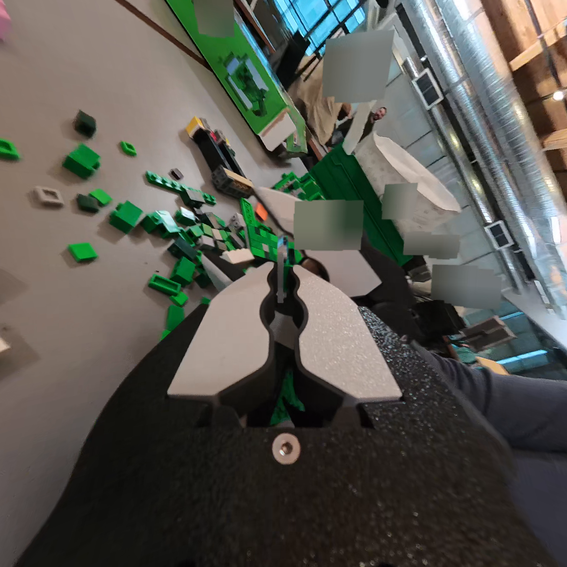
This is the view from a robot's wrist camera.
Input: Estimate the camera's range to point (198, 71). Reply in plain English.
Output: 0.364 m.
Input: Estimate the camera's range to point (268, 253). Reply in plain English.
Output: 0.234 m.
Input: Estimate the camera's range to point (413, 53). Reply in plain English.
Output: 4.844 m.
Input: Estimate the camera's range to point (284, 18). Reply in plain English.
Output: 4.342 m.
Input: Estimate the camera's range to point (482, 330). Reply in plain English.
Output: 2.080 m.
Input: Estimate the camera's range to point (49, 292). Reply in plain English.
Output: 0.095 m.
Input: Give an estimate of the distance between point (284, 18) and point (482, 330). Reply in plain English.
Output: Just about 5.978 m.
Input: In this photo, does point (112, 296) lie less than 0.05 m from the point the shot was taken from? Yes or no?
Output: no
